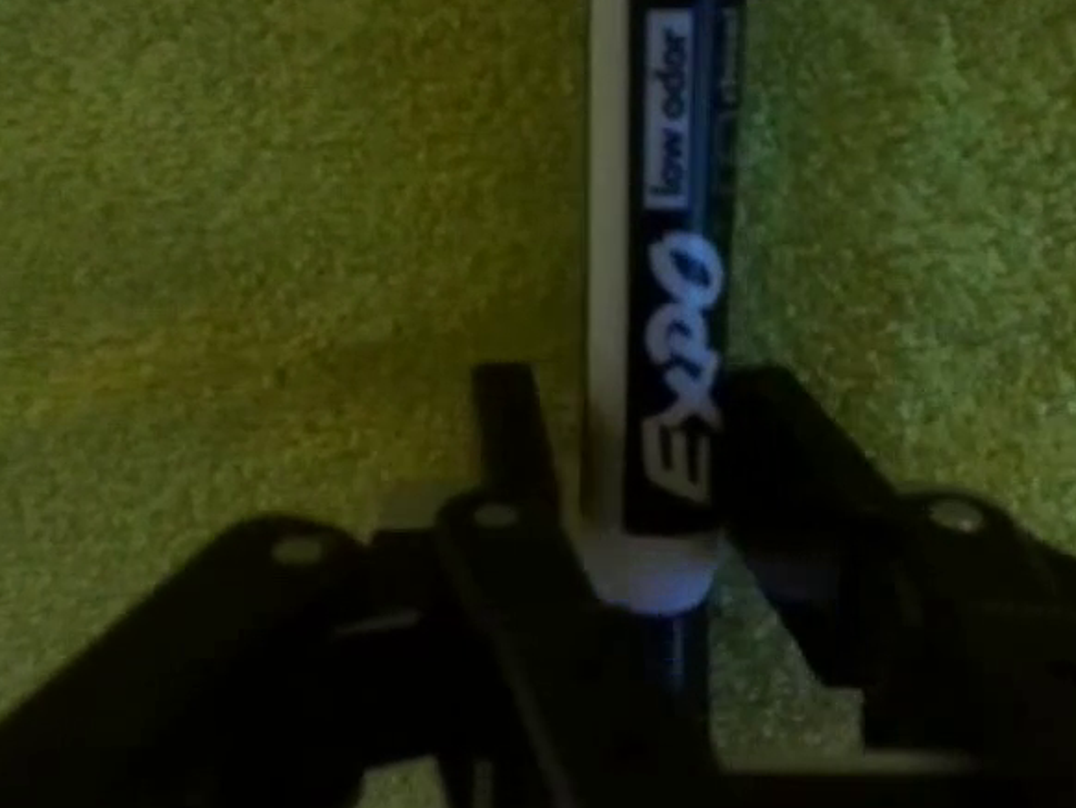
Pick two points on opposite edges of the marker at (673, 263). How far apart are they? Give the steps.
Actual size ≈ 1.6 cm
Endpoints: (586, 260), (726, 266)
Size in pixels = √((726 − 586)² + (266 − 260)²) = 140 px
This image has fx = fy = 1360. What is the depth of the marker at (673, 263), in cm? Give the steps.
Depth = focal length × actual size / size in pixels = 1360 × 1.6 / 140 = 15.5 cm
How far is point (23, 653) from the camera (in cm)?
21.8
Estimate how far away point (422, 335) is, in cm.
18.4
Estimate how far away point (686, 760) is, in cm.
8.8
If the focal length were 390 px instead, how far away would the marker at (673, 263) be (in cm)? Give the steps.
Depth = focal length × actual size / size in pixels = 390 × 1.6 / 140 = 4.5 cm
